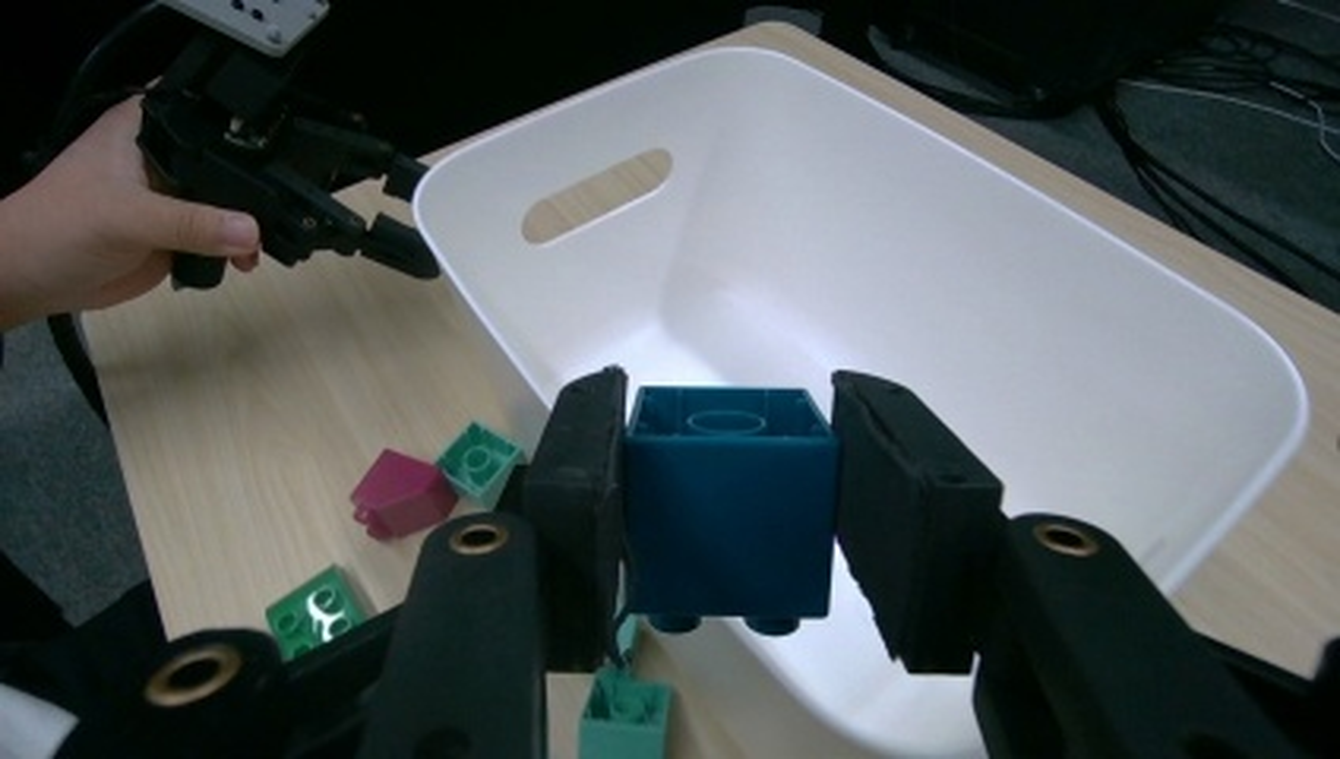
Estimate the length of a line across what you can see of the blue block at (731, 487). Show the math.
Real span ~ 3.6 cm
Opposite edges: (731, 390), (731, 615)
Span in pixels = 615 - 390 = 225 px
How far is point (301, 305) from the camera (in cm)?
42.5
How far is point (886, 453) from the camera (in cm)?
7.9
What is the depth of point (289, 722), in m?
0.061
